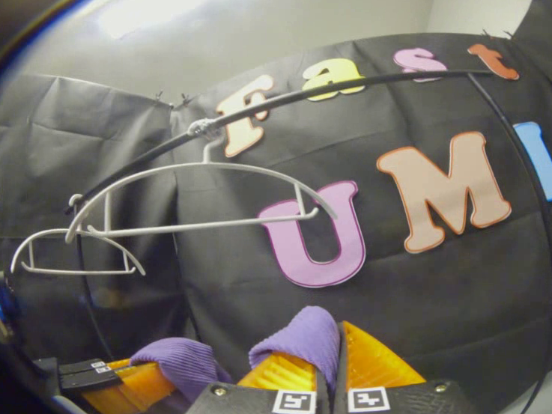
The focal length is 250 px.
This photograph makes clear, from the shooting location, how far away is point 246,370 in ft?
2.026

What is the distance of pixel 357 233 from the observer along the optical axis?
590 millimetres

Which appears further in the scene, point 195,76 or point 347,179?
point 195,76

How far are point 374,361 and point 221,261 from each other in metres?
0.682

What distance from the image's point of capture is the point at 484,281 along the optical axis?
422 mm

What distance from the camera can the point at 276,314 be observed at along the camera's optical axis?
629 millimetres

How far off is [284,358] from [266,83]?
3.304 ft

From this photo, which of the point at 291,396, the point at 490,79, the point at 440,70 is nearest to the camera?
the point at 291,396

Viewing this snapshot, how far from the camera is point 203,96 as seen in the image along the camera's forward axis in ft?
3.330

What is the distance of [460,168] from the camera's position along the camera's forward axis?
49.1cm

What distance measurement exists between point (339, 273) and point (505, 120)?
1.833 ft

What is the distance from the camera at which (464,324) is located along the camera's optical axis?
1.376 feet

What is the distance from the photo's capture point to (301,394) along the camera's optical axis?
0.059m

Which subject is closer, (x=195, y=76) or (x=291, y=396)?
(x=291, y=396)

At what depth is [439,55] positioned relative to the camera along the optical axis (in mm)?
615

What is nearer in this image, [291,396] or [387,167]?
[291,396]

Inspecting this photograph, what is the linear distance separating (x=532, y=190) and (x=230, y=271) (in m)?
0.964

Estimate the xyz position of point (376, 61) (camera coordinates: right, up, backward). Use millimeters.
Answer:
(343, 657, -715)

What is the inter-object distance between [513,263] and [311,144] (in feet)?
2.357

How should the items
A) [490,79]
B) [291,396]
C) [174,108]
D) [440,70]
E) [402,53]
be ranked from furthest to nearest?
1. [174,108]
2. [402,53]
3. [490,79]
4. [440,70]
5. [291,396]

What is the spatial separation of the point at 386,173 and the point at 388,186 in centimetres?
4.1

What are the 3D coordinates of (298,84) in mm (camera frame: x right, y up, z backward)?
(59, 527, -804)

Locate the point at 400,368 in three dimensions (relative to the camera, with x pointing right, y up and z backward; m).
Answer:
(0.049, -0.079, -0.070)
